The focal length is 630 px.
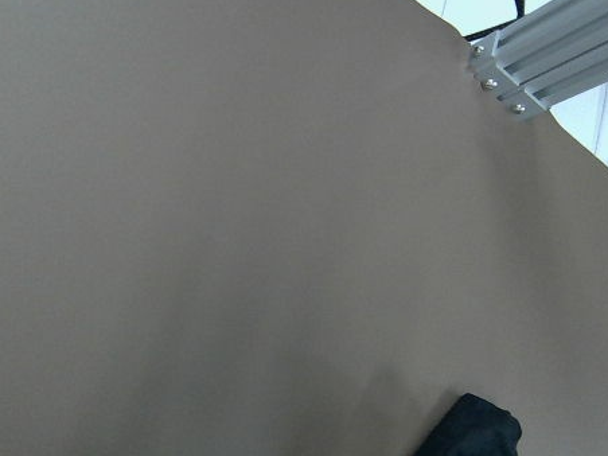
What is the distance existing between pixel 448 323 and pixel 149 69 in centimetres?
23.5

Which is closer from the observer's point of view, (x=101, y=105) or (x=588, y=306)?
(x=101, y=105)

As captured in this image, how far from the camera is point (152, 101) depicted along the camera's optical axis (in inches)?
12.25

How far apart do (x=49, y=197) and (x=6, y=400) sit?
0.089 meters

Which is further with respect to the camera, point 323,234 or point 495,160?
point 495,160

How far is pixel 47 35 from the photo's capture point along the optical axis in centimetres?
29.0

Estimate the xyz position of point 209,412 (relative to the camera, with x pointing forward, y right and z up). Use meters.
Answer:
(0.290, -0.045, -0.087)

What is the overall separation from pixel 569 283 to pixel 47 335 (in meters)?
0.378

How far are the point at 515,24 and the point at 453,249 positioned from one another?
0.161m

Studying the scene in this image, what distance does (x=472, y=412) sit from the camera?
0.389 meters

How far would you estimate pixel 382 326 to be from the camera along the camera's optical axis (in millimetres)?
370

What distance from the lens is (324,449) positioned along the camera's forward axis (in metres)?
0.324

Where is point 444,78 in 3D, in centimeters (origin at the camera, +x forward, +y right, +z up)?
(44.0, 9.5, 10.1)

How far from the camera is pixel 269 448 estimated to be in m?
0.305

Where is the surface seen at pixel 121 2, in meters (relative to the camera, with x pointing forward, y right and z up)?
(0.315, -0.091, 0.112)

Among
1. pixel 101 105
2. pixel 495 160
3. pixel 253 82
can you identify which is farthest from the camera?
pixel 495 160

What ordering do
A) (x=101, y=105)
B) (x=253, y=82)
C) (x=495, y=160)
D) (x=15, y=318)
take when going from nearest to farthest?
(x=15, y=318)
(x=101, y=105)
(x=253, y=82)
(x=495, y=160)

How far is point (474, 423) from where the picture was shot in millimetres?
386

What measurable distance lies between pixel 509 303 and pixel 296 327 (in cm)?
17.6

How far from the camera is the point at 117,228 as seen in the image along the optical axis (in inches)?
11.27

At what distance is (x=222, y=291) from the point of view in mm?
310

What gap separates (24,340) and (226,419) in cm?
10.0

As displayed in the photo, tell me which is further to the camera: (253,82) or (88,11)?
(253,82)
